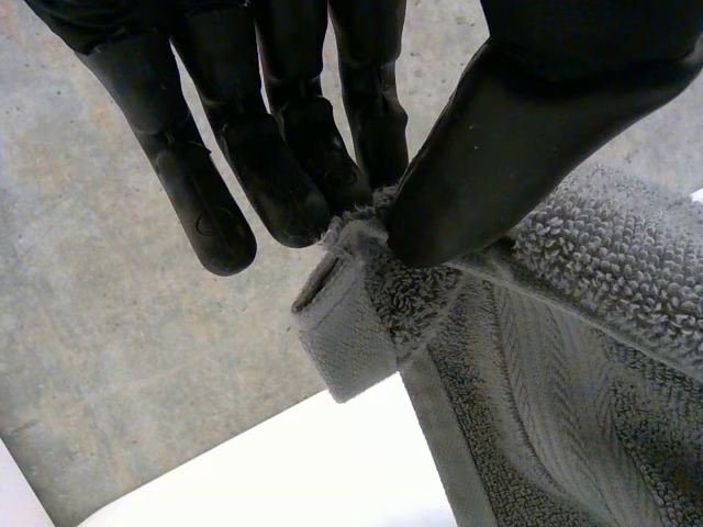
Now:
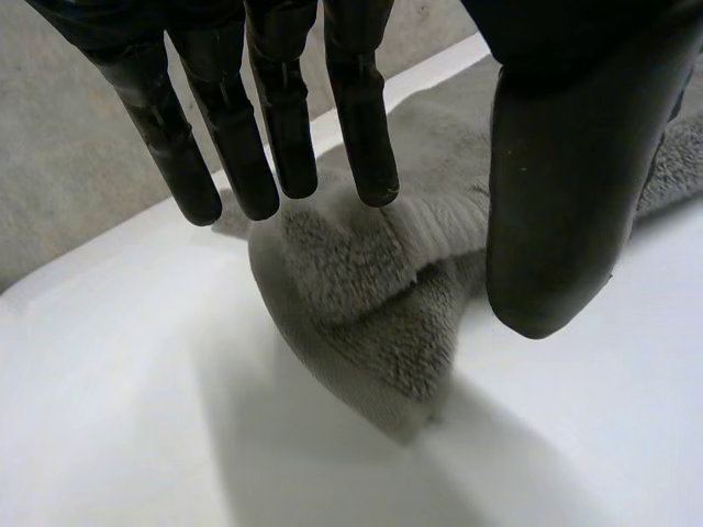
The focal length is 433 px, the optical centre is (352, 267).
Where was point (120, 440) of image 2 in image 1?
out of view
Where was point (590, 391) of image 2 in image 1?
out of view
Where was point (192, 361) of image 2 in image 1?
out of view
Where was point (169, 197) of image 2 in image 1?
[256, 425]
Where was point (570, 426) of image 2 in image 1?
out of view
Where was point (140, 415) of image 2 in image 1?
out of view
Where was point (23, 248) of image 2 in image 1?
[99, 480]
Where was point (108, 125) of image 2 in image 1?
[205, 352]
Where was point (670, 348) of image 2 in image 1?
out of view
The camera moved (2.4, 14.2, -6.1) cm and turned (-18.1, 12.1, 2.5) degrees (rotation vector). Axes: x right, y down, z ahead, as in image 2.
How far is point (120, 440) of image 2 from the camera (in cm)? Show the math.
In image 1: out of view, so can't triangulate
Depth ≈ 20.9 cm
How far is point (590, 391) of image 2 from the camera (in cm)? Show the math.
In image 1: out of view, so can't triangulate
Depth ≈ 14.9 cm
